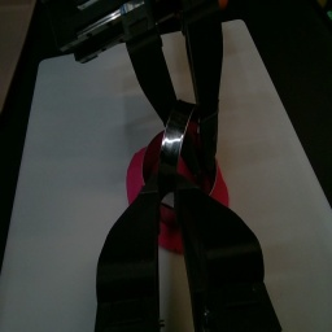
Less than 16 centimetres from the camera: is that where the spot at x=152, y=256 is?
yes
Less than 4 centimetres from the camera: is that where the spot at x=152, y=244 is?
no
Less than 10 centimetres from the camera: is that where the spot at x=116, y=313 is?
yes
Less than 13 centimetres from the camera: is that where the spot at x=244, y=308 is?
yes
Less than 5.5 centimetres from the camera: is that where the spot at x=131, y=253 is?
no
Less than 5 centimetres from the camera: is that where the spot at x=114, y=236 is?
no
